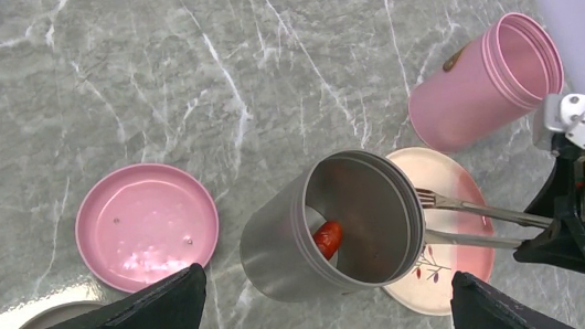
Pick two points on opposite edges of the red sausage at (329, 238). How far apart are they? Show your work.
Physical size ≈ 2.8 cm
Edge pixels: (319, 228), (338, 247)
Apparent size = sqrt((338 - 319)^2 + (247 - 228)^2) = 27 px
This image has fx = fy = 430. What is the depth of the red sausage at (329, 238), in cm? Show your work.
Distance = focal length * physical size / apparent size = 430 * 2.8 / 27 = 44.6 cm
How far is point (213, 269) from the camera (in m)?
0.41
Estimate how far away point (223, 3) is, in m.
0.48
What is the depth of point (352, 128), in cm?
52.3
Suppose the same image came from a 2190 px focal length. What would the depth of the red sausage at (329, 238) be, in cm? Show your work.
Distance = focal length * physical size / apparent size = 2190 * 2.8 / 27 = 227.1 cm
